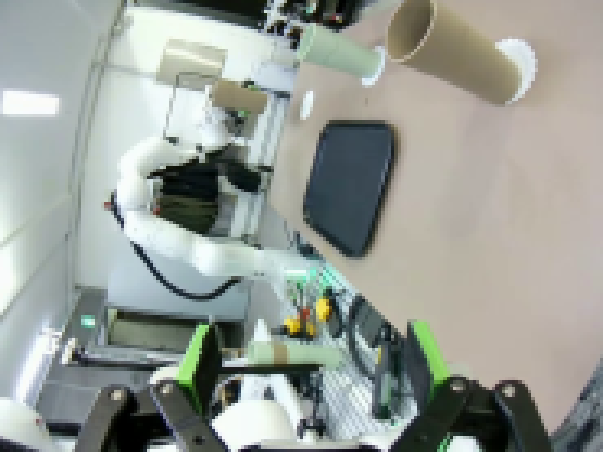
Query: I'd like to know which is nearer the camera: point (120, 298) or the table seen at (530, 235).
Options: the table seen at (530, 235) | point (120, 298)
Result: the table seen at (530, 235)
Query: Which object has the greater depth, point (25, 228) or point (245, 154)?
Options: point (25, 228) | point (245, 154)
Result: point (245, 154)
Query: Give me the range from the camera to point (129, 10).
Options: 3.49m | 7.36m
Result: 3.49m
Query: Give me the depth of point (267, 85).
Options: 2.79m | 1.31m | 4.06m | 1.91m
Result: 4.06m
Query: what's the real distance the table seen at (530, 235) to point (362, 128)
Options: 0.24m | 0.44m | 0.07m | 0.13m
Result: 0.44m
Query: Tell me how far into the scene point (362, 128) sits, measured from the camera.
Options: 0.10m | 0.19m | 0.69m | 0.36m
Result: 0.69m
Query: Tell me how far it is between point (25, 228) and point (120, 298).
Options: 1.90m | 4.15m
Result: 1.90m
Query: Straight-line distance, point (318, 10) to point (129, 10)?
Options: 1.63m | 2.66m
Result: 2.66m
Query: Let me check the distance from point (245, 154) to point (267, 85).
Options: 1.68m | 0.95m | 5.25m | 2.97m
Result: 0.95m
